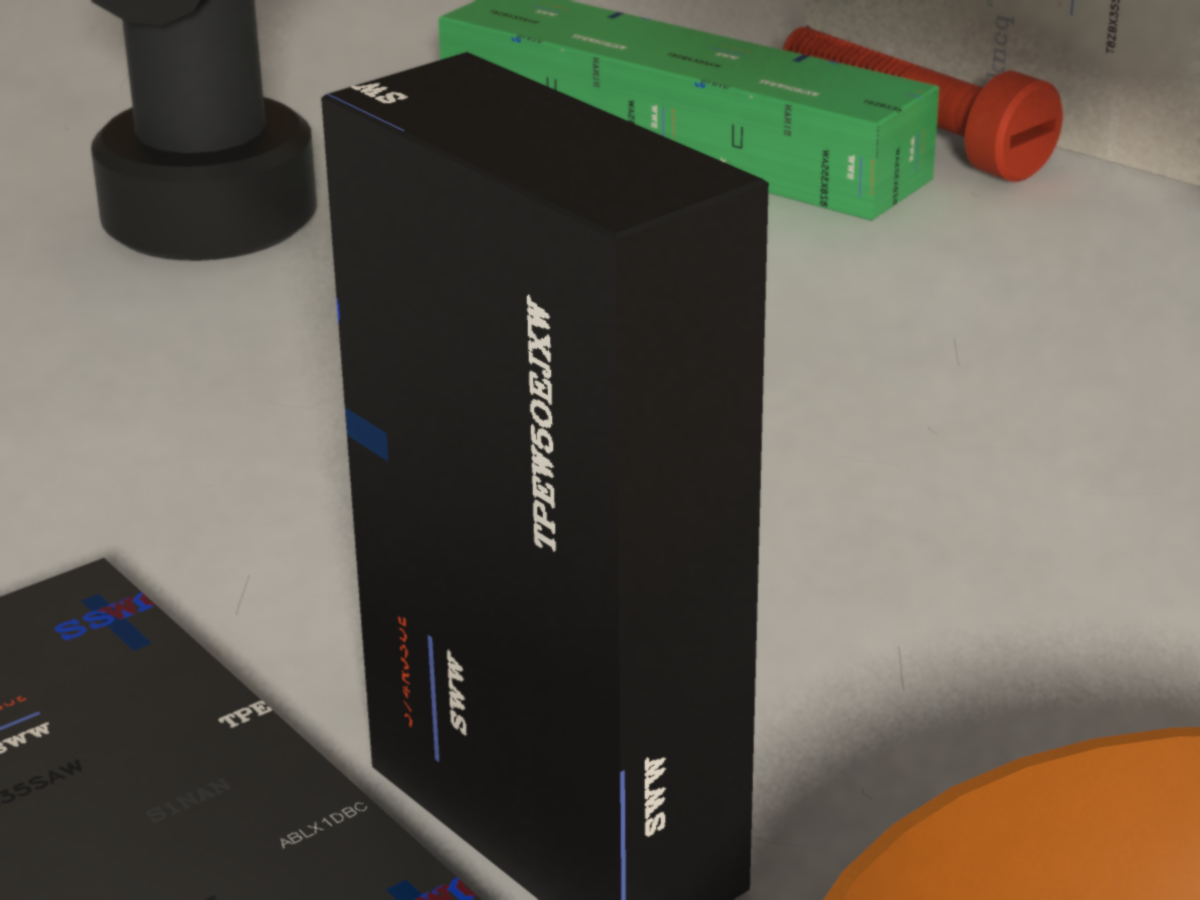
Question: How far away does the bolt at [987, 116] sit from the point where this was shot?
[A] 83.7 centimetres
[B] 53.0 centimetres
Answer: A

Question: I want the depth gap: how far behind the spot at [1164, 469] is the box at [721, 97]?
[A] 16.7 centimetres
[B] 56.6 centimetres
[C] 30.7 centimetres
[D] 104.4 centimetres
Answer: A

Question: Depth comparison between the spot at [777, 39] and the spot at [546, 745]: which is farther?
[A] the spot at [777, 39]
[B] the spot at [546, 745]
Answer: A

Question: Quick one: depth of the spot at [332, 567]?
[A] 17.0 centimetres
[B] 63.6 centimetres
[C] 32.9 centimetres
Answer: B

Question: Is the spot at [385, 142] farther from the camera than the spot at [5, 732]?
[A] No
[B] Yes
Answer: A

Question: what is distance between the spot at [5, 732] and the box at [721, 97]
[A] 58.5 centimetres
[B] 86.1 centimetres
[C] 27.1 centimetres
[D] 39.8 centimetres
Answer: D

